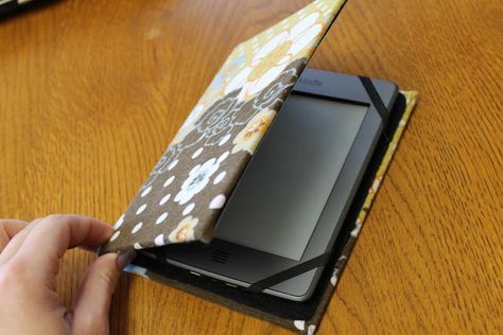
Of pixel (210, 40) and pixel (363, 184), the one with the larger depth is pixel (210, 40).
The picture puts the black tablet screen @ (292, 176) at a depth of 0.494 m.
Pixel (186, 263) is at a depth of 0.483 m.
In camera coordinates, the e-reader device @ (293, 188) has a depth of 0.487 m.
